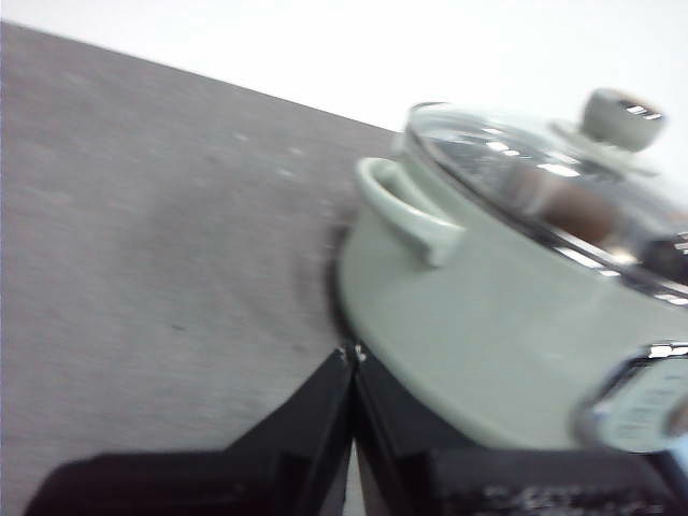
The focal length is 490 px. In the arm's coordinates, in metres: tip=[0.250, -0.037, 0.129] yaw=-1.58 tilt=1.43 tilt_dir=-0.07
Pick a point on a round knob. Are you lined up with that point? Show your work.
Round knob: pixel (617, 118)
Going straight down, the gripper lands: below the image
Error right in the image: about 0.130 m
Error up in the image: about 0.171 m
Image right, in the arm's axes = (cos(yaw), sin(yaw)) = (cos(-1.58), sin(-1.58)) = (-0.009, -1.000)
Image up, in the arm's axes = (-sin(yaw), cos(yaw)) = (1.000, -0.009)
Move = error right * image right + error up * image up = 0.130 * (-0.009, -1.000) + 0.171 * (1.000, -0.009) = (0.170, -0.132) m
Goal = tip + move = (0.250, -0.037) + (0.170, -0.132) = (0.420, -0.169) m
Length of the move = sqrt(0.170^2 + (-0.132)^2) = 0.215 m
Lined up (within 0.02 m)? 0.215 >= 0.02, so no
